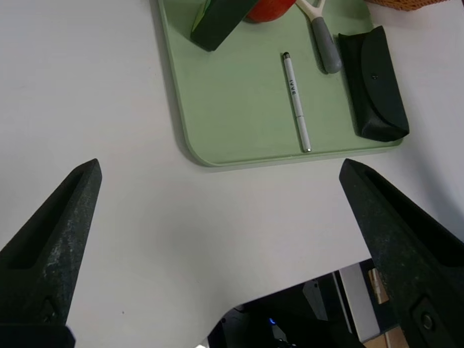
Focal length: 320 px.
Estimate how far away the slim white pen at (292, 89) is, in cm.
42.7
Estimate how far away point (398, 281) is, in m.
0.09
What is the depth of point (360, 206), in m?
0.11
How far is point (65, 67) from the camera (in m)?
0.30
